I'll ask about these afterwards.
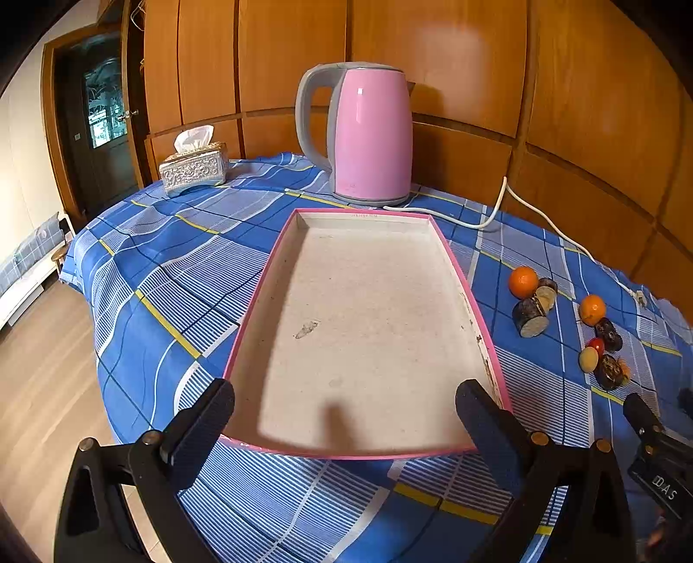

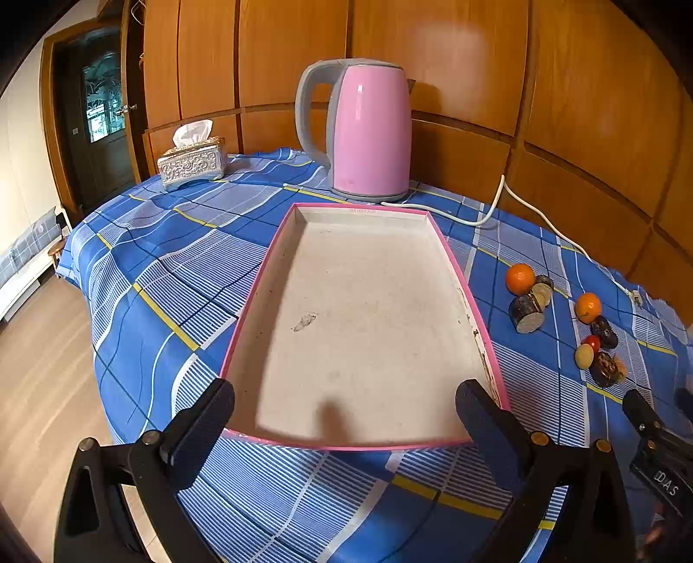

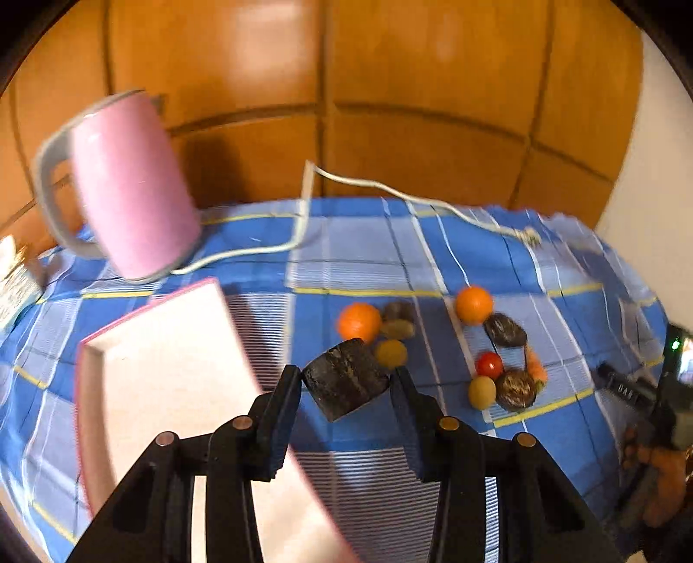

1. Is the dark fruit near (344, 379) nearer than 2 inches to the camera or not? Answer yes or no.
no
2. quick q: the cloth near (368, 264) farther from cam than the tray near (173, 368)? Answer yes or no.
yes
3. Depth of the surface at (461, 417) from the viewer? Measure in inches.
~7.6 inches
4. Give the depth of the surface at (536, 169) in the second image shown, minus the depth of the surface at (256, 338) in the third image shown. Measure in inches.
5.8 inches
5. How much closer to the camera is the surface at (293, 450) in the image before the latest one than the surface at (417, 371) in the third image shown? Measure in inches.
2.9 inches
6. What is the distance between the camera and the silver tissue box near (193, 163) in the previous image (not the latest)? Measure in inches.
~19.6 inches
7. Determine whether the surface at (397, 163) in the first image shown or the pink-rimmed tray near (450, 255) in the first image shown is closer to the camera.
the pink-rimmed tray near (450, 255) in the first image shown
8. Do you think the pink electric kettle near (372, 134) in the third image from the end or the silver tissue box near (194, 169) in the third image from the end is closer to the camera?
the pink electric kettle
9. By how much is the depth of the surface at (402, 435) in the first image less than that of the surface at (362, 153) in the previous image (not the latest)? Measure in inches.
8.0 inches
